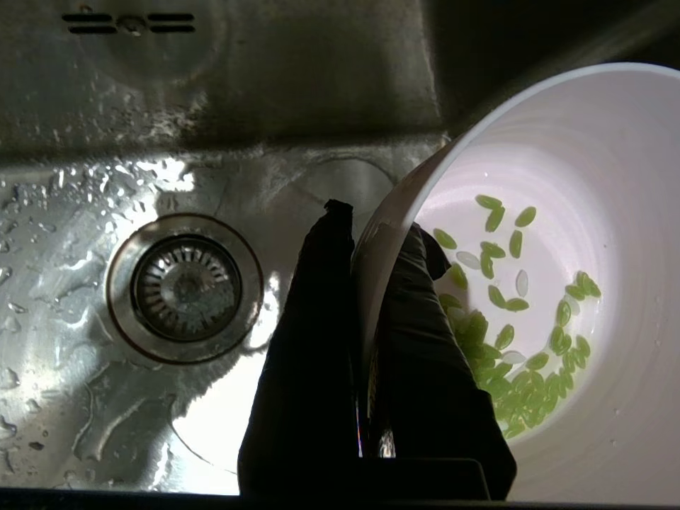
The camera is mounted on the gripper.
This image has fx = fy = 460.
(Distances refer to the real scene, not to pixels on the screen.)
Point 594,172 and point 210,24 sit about 159 mm from each other.
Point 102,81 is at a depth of 226 mm.
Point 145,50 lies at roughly 205 mm from the camera.
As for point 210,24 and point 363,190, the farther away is point 363,190.
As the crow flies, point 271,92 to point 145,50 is 83 mm.
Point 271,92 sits 273 mm from the camera.
